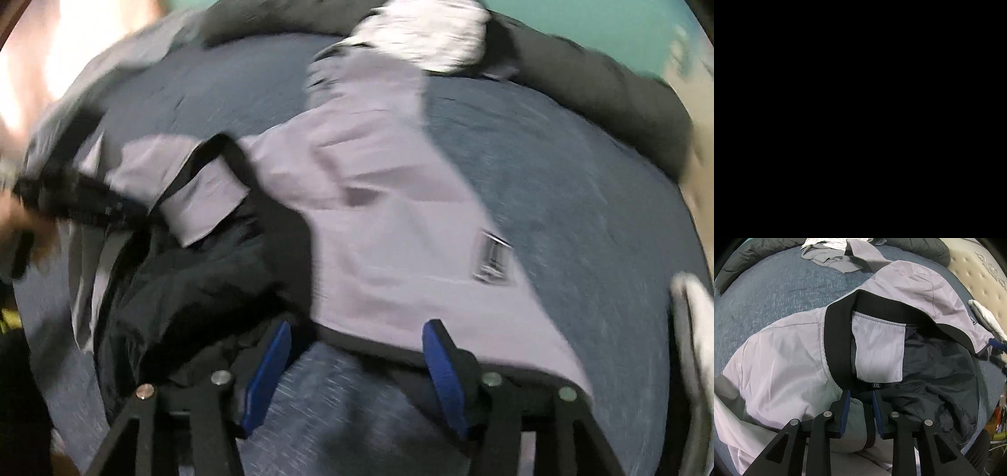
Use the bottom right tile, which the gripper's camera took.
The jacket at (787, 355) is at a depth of 4 inches.
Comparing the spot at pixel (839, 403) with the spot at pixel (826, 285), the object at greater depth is the spot at pixel (826, 285).
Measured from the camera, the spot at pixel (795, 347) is 5 inches away.
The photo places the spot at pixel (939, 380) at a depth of 5 inches.
